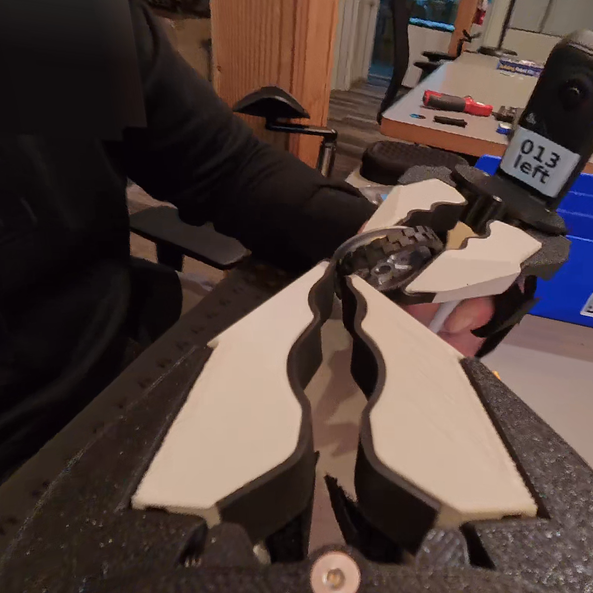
the spot at (264,161) z distance from camera:
0.436 metres.
camera depth of the spot at (245,305):
0.384 metres.
distance from camera to the spot at (326,196):
0.415 metres.
the spot at (272,66) depth estimate:
0.756 metres.
closer: the spot at (559,494) or the spot at (373,297):
The spot at (559,494).
